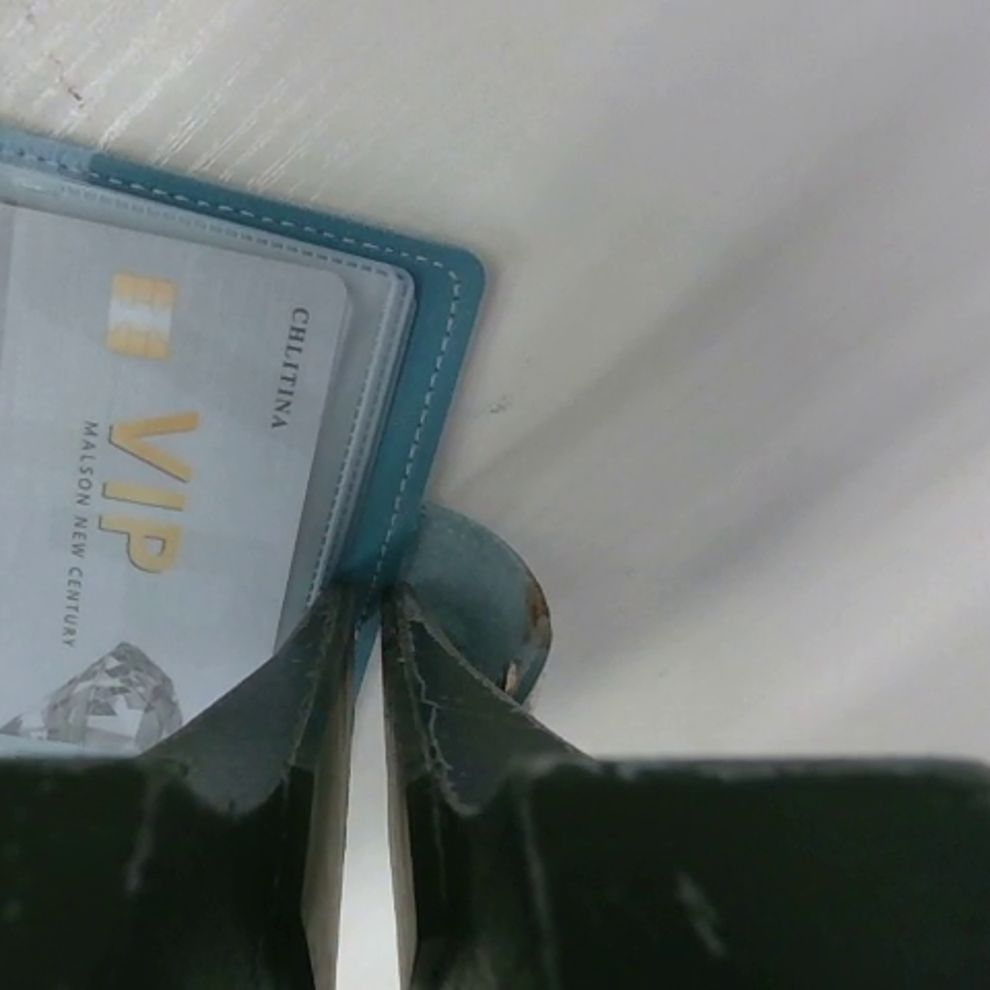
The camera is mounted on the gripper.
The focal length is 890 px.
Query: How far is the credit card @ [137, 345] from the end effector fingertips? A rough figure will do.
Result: 2 inches
